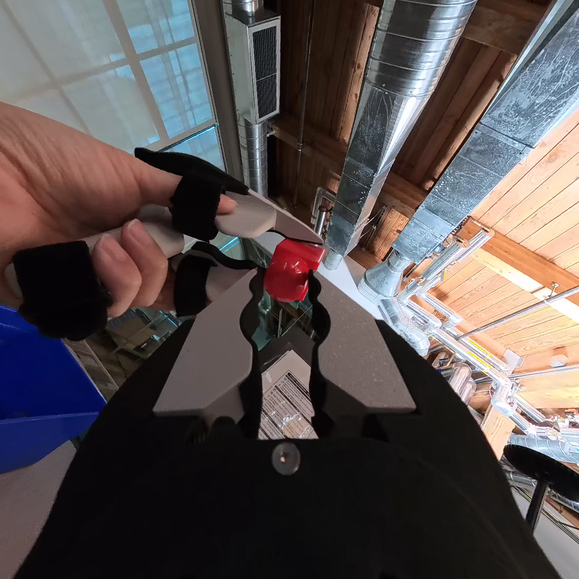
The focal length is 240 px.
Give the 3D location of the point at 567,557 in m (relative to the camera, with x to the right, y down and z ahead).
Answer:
(4.064, 3.914, 3.553)

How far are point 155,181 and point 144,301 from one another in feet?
0.211

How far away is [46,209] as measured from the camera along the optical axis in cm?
10.5

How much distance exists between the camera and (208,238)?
149mm

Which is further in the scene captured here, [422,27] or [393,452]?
[422,27]

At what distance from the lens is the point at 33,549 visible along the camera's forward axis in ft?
0.138

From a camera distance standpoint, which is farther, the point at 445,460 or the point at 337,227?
the point at 337,227

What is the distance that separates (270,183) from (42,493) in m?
4.127

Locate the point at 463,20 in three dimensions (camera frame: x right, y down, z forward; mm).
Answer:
(849, -1314, 1185)

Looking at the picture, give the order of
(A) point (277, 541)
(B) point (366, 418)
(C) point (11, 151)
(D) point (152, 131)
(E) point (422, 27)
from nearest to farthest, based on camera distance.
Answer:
(A) point (277, 541) < (B) point (366, 418) < (C) point (11, 151) < (E) point (422, 27) < (D) point (152, 131)

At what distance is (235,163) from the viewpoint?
140.43 inches

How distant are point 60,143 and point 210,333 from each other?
0.334 feet

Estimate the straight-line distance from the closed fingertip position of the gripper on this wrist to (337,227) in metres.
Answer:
2.638

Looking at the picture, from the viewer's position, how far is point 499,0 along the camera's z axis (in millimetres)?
1352

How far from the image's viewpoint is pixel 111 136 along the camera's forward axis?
2.346 metres

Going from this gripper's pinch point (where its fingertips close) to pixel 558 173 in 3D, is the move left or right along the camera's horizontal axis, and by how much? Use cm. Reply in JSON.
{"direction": "right", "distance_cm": 191.6}

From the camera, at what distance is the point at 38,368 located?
15.51 inches

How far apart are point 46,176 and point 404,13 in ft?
6.146

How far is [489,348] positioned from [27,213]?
13.058ft

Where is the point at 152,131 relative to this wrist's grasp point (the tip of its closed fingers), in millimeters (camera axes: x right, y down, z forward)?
(-1456, -1668, 2424)

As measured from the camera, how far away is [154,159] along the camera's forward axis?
150mm

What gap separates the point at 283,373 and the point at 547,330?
10.703ft

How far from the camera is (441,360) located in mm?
3567

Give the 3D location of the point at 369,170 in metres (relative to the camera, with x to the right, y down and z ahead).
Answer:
(0.643, -0.950, 1.944)

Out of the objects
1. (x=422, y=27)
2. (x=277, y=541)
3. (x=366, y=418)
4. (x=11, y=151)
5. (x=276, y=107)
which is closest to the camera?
(x=277, y=541)

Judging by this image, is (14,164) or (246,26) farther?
(246,26)

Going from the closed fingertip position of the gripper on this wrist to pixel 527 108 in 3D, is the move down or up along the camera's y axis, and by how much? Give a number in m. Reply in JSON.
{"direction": "up", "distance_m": 0.893}
